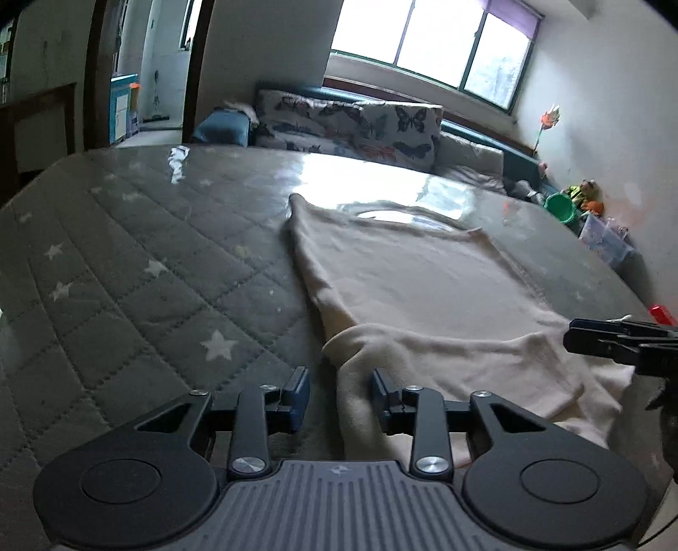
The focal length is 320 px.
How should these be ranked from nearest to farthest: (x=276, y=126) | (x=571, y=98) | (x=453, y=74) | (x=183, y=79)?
(x=276, y=126)
(x=571, y=98)
(x=453, y=74)
(x=183, y=79)

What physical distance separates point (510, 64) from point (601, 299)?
3.338 meters

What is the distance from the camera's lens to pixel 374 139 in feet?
5.637

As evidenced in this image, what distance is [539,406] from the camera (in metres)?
0.192

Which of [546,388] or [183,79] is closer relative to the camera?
[546,388]

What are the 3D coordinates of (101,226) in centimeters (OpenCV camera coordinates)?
(-25.0, -7.7, 25.4)

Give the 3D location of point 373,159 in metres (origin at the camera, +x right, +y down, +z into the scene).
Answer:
(0.197, -0.834, 1.748)

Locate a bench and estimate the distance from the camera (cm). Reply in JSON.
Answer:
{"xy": [127, 263], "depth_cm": 22.5}

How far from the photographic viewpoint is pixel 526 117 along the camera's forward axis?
2.448m

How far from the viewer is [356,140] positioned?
1697 millimetres

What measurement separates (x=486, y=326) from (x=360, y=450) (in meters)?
0.189

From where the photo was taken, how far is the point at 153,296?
0.207 m

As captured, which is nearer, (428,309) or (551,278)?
(428,309)

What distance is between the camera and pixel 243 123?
4.084 ft

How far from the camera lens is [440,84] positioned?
2.336m

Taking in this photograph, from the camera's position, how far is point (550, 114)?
1.909 m

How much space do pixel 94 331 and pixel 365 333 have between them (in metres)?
0.186

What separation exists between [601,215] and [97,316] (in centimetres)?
281.7
